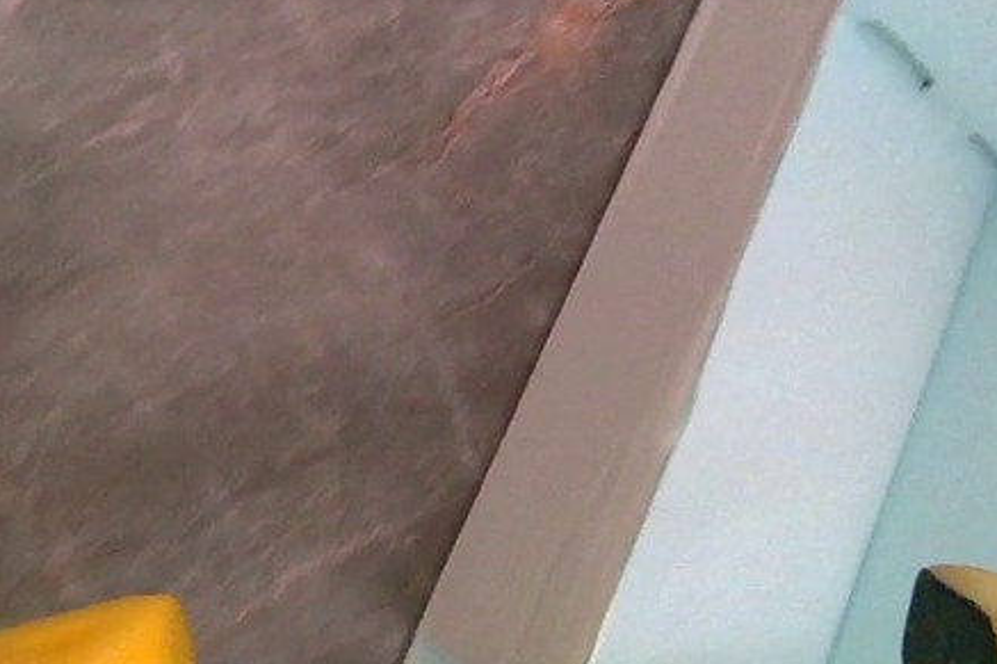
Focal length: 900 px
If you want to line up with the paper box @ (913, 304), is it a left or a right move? Right.
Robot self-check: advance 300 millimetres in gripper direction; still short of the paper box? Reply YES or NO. NO.
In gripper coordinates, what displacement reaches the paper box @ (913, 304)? Right 83 millimetres / down 21 millimetres / forward 113 millimetres.
